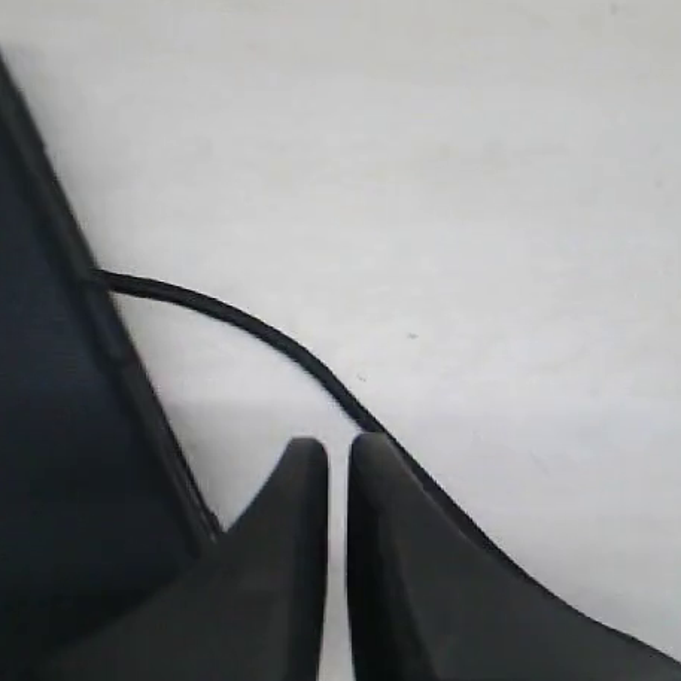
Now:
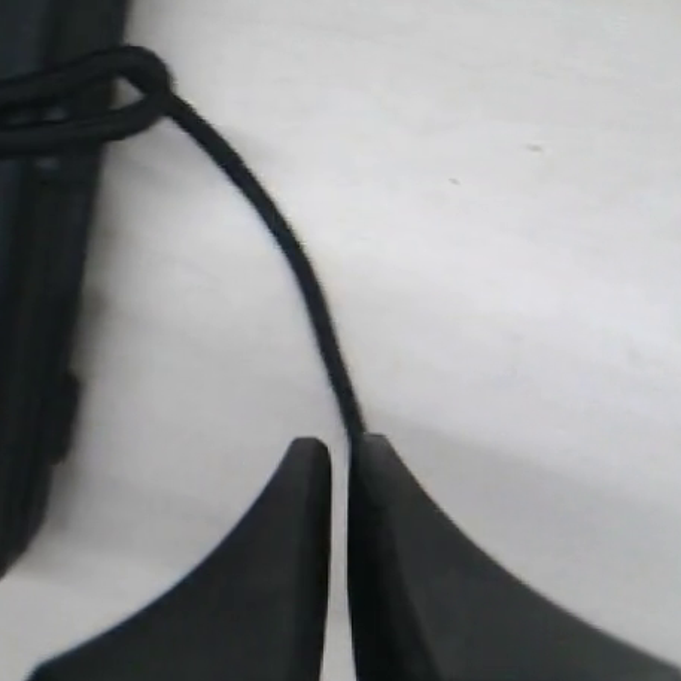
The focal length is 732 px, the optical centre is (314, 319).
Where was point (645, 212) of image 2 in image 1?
[505, 366]
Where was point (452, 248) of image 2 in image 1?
hidden
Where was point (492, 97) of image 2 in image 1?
[365, 314]
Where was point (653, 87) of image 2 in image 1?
[477, 274]
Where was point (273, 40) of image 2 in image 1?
[180, 319]
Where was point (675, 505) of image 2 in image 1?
[611, 590]
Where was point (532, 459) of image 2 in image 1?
hidden
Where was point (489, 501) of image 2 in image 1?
hidden
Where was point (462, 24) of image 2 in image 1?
[324, 266]
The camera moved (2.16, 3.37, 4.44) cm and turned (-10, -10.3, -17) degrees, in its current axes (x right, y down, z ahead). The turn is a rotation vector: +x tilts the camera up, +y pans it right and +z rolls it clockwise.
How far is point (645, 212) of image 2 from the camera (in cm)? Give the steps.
Same point in image 1: (505, 366)
Lens distortion: small
Corrected for the turn = (505, 366) rotated by (10, 10.3, 17) degrees = (647, 316)
Shift in y = 316 - 212 = 104 px
Pixels from centre = 316 - 319 = -3 px
Depth = (focal length · move down - pixels from centre · move ahead) / shift = (732 · 3.37 - (-3) · 4.44) / 104 = (2466.84 - (-13.32)) / 104 = 2480.16 / 104 = 23.8 cm
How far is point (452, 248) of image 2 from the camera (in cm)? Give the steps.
Same point in image 1: hidden, so can't triangulate
Depth by eye ≈ 24.1 cm
